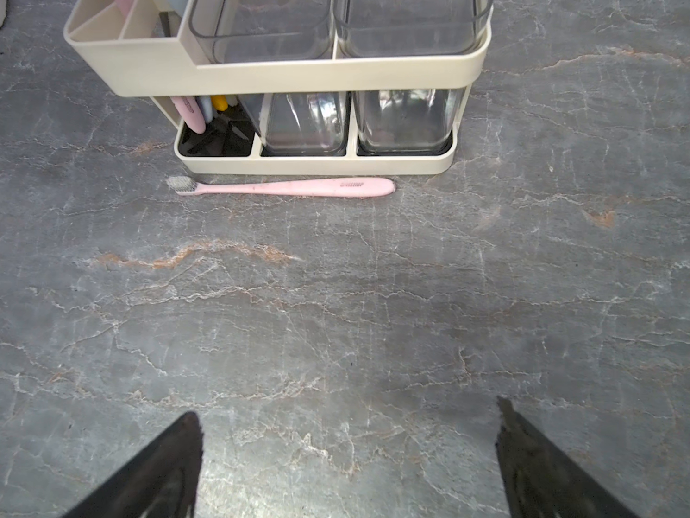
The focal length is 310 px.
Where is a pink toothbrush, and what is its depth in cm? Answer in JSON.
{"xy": [331, 186], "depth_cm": 24.4}
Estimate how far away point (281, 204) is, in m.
0.254
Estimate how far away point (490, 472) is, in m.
0.184
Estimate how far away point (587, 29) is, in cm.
27.3
